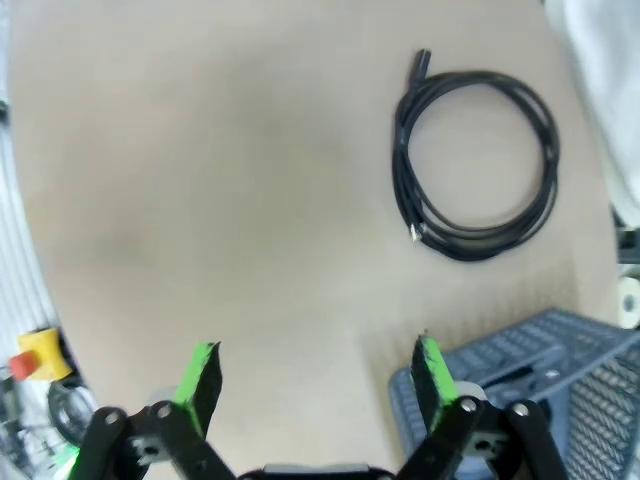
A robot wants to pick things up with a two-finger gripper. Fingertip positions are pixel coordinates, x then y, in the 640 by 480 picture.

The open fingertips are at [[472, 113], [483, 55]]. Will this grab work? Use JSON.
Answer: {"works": true}

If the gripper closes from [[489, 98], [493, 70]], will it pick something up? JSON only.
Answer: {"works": true}

